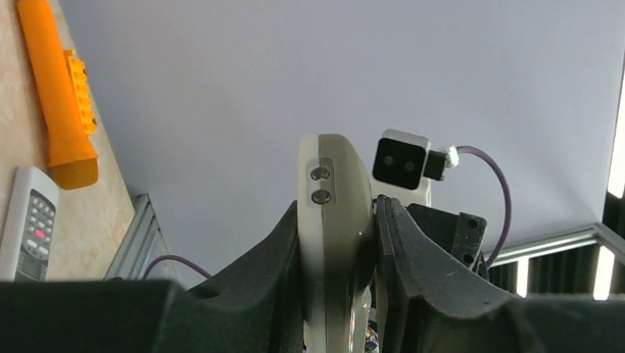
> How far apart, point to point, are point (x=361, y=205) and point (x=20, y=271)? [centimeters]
41.1 centimeters.
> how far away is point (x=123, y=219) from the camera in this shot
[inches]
27.6 inches.
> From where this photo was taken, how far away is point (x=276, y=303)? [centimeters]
7.6 centimeters.
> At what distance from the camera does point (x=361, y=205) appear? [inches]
4.6 inches.
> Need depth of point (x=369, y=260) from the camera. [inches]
4.7 inches.
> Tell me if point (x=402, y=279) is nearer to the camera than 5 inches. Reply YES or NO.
YES.
